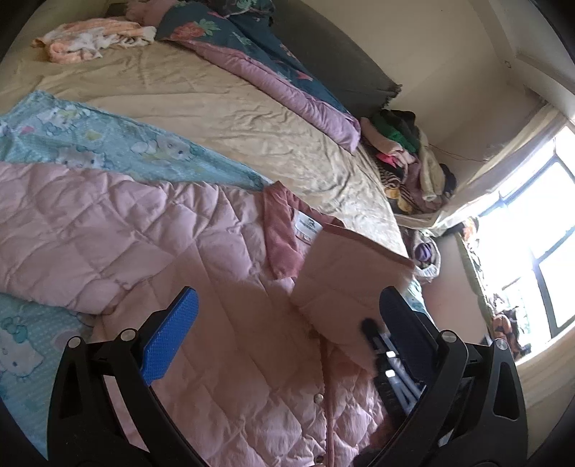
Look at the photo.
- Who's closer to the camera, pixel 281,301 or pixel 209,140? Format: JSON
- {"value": "pixel 281,301"}
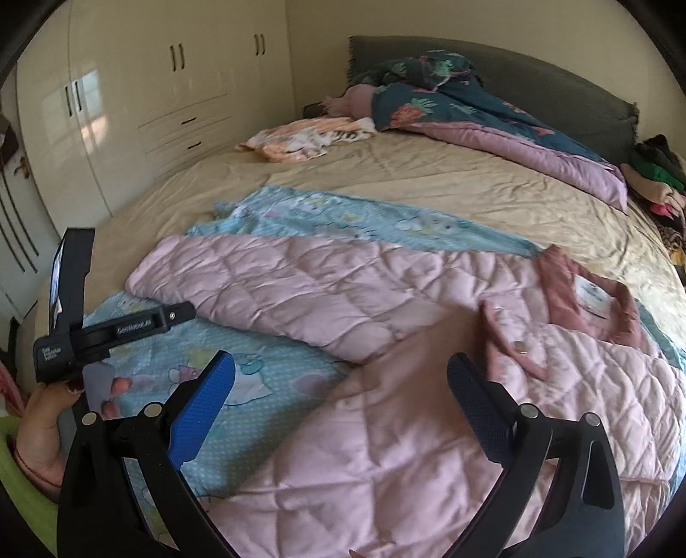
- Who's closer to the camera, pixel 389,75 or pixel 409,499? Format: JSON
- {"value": "pixel 409,499"}
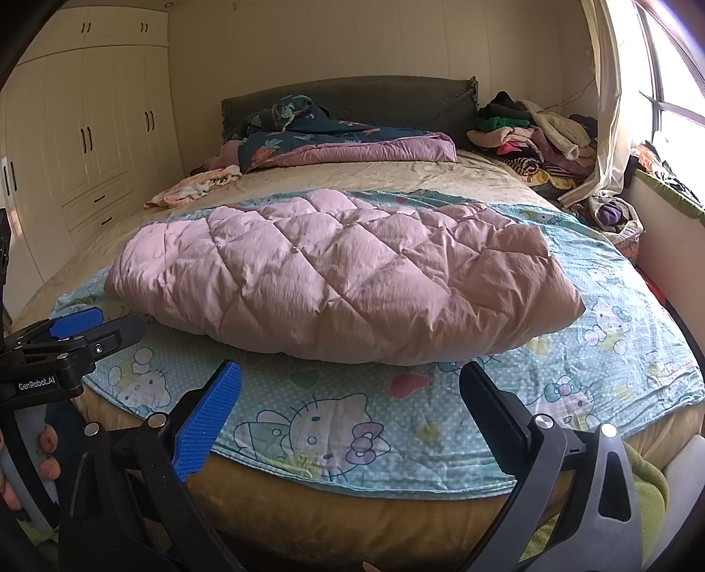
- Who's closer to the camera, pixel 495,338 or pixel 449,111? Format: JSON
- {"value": "pixel 495,338"}
